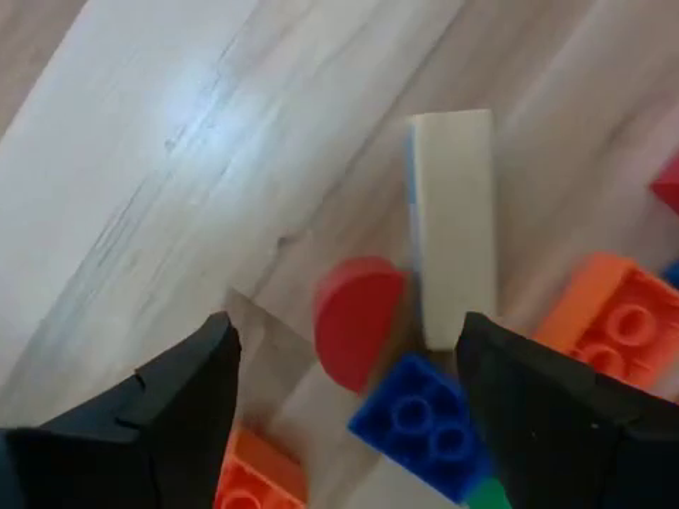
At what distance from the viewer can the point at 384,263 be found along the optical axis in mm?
149

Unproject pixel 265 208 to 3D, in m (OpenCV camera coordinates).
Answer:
(-0.025, -0.016, 0.154)

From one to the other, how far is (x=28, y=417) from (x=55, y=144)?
0.10 metres

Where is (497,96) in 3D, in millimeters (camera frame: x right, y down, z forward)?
(52, -52, 156)

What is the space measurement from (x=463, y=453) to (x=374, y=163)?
9.9 centimetres

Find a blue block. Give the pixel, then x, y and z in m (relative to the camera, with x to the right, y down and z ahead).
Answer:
(416, 422), at (0.025, 0.054, 0.150)

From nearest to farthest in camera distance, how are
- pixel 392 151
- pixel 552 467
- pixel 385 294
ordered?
pixel 552 467 < pixel 385 294 < pixel 392 151

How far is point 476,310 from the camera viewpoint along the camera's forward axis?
0.495ft

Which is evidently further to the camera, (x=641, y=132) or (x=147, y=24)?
(x=641, y=132)

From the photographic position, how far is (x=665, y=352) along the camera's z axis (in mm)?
152

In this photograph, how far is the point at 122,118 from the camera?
14.4cm

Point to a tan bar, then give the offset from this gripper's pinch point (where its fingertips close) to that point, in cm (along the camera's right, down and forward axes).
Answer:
[453,225], offset (3.4, -2.9, 3.6)

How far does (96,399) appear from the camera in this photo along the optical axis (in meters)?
0.06

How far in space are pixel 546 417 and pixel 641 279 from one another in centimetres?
9.5

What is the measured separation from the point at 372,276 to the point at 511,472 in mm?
61

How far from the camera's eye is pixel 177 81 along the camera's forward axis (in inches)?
5.68

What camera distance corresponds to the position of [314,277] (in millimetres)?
160

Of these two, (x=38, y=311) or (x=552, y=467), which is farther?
(x=38, y=311)

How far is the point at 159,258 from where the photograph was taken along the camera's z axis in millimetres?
153

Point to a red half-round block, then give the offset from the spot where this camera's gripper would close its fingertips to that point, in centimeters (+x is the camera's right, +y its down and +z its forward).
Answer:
[352,318], offset (0.2, -0.1, 2.2)
